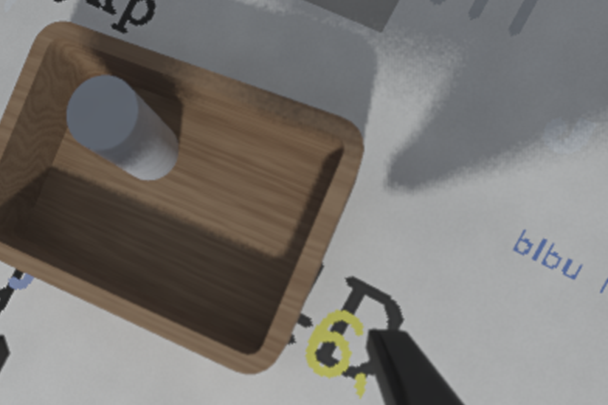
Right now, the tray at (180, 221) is 5.6 cm from the gripper tips.
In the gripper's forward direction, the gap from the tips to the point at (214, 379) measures 2.8 cm.
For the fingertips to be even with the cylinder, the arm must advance 4.0 cm.
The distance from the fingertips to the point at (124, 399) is 6.2 cm.
